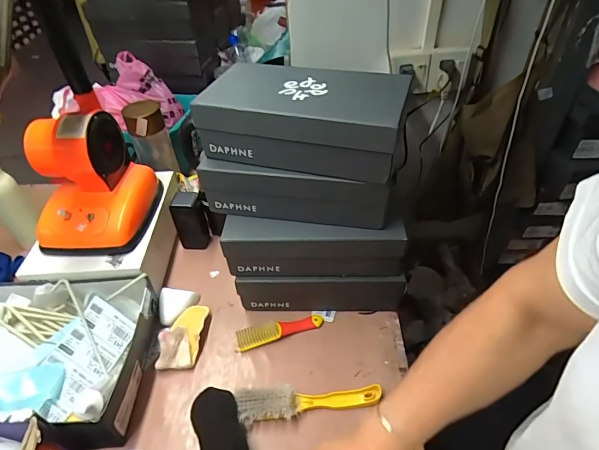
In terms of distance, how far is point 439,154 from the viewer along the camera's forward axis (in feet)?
3.007

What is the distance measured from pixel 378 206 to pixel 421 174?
440 mm

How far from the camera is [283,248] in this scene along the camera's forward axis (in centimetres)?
62.2

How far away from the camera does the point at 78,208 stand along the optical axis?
0.685 metres

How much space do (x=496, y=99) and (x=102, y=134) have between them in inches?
31.34

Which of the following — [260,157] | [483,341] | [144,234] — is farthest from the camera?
[144,234]

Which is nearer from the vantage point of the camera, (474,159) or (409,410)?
(409,410)

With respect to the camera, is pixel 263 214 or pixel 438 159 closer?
pixel 263 214

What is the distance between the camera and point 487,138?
89.7 cm

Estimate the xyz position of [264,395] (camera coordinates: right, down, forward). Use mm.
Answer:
(-54, 262, 588)

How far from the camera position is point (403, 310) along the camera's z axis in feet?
3.585

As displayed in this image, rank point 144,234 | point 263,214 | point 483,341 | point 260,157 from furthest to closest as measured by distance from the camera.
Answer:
point 144,234 > point 263,214 > point 260,157 > point 483,341

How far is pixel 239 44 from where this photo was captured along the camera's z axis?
114.6cm

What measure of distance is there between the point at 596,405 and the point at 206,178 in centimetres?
52.4

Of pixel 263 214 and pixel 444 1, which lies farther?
pixel 444 1

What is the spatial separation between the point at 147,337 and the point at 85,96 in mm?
432

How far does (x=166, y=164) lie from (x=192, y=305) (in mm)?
388

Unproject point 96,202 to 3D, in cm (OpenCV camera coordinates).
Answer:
(-36.6, -4.0, 69.0)

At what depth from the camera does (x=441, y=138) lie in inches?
35.31

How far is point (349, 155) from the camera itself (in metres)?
0.520

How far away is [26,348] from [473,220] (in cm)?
110.1

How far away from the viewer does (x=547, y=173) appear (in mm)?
980

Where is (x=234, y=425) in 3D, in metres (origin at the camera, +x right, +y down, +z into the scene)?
(-0.095, 0.295, 0.563)
